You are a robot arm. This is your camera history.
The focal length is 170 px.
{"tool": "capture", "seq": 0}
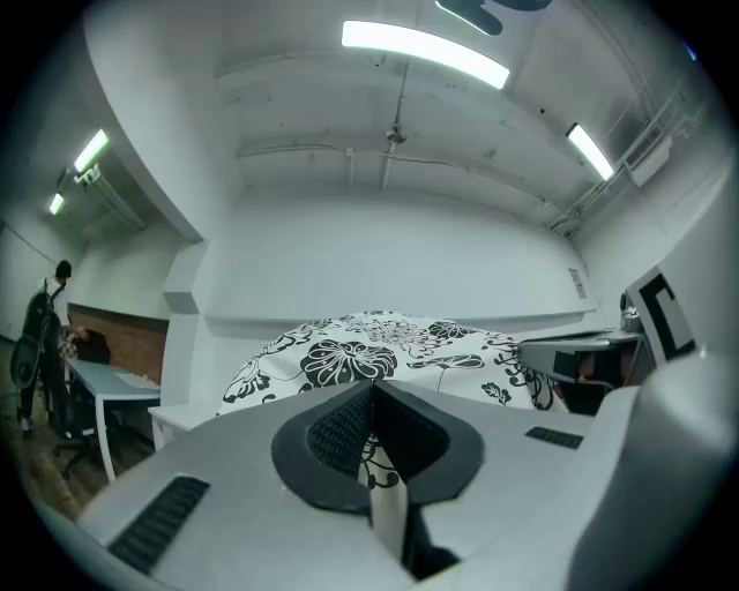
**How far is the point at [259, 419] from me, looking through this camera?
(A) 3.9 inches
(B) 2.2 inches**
(B) 2.2 inches

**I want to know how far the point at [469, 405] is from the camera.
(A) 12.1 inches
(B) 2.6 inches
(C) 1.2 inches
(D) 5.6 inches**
(B) 2.6 inches

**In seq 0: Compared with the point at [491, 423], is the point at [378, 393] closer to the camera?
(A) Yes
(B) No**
(B) No

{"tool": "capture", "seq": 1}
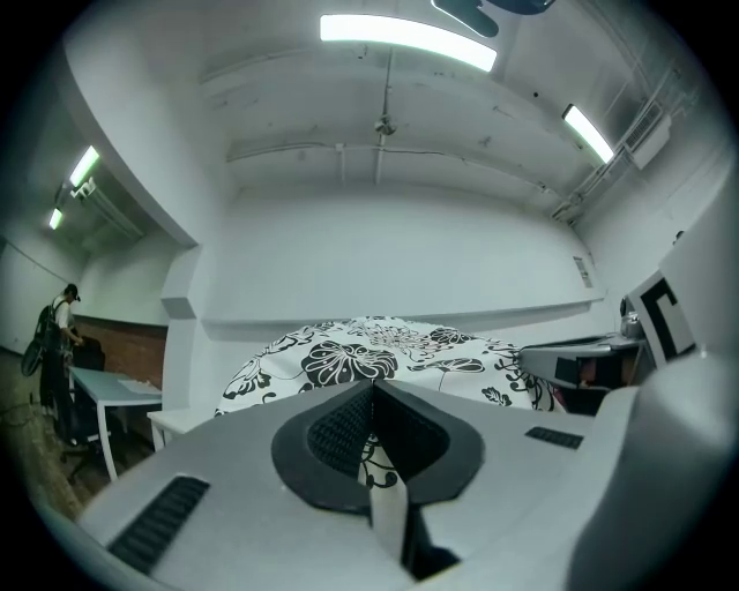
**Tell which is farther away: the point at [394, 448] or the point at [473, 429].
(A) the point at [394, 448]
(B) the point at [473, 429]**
(A) the point at [394, 448]

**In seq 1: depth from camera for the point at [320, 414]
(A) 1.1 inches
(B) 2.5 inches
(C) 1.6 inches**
(B) 2.5 inches

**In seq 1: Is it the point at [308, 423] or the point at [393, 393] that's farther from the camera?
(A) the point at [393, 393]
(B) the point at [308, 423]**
(A) the point at [393, 393]

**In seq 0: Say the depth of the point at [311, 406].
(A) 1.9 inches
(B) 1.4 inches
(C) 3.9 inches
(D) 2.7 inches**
(D) 2.7 inches

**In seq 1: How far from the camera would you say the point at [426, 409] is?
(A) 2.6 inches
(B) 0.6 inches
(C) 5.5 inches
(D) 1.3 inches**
(A) 2.6 inches

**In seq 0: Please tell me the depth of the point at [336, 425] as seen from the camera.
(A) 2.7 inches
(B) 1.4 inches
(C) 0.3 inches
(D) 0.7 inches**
(A) 2.7 inches

